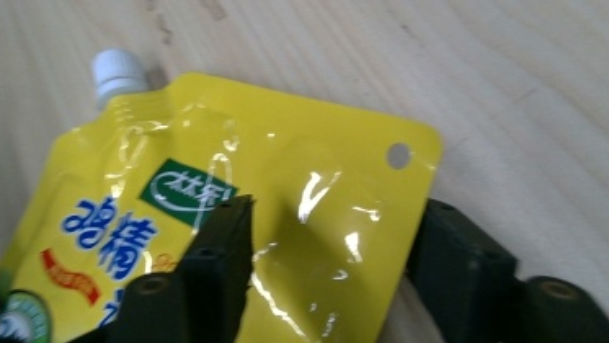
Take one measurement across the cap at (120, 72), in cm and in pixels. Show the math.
Physical size ≈ 2.0 cm
Edges: (95, 83), (140, 64)
Size in the image = √((140 − 95)² + (83 − 64)²) = 49 px
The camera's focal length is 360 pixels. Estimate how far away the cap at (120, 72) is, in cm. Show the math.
Distance from the camera = focal length × physical size ÷ size in the image = 360 × 2.0 ÷ 49 = 14.7 cm
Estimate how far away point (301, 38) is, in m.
0.143
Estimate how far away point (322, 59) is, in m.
0.138
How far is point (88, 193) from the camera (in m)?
0.140
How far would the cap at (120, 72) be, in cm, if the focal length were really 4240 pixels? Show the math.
Distance from the camera = focal length × physical size ÷ size in the image = 4240 × 2.0 ÷ 49 = 173.1 cm
